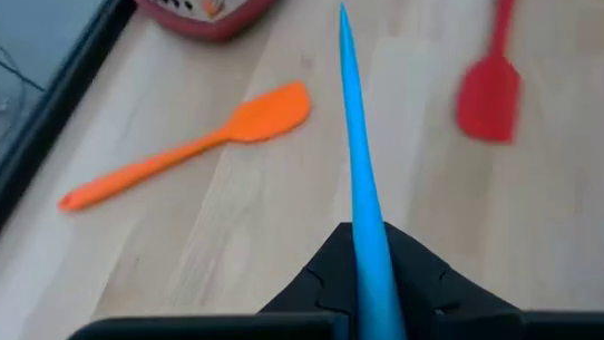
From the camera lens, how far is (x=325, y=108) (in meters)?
0.27

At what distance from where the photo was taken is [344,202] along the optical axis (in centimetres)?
23.9

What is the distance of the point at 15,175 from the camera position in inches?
12.07

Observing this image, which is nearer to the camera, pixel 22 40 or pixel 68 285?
pixel 68 285

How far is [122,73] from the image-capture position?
0.34 m

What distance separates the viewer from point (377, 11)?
0.30 meters

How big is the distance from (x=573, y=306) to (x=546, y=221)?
0.05m

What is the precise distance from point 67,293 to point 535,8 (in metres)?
0.40

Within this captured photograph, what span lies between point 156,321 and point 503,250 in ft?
0.70

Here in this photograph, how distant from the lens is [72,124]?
1.089ft

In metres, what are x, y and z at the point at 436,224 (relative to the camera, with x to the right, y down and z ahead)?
(0.083, 0.034, 0.218)

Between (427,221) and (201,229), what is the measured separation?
0.15 m

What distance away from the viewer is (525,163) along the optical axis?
218 millimetres

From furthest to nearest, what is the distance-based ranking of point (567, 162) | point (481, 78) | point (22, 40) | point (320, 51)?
point (22, 40), point (320, 51), point (481, 78), point (567, 162)

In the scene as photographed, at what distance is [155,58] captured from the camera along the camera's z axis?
13.39 inches

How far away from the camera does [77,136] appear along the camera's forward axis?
1.065 feet

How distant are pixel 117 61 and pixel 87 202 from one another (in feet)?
0.47

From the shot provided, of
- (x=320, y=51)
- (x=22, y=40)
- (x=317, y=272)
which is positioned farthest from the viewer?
(x=22, y=40)

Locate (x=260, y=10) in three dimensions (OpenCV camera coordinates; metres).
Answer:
(-0.035, -0.136, 0.310)

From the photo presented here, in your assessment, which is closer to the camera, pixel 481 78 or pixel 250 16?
pixel 481 78

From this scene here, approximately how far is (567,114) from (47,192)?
394mm

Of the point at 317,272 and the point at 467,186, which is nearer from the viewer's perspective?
the point at 317,272

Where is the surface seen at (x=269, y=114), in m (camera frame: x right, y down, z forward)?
(-0.025, -0.043, 0.279)
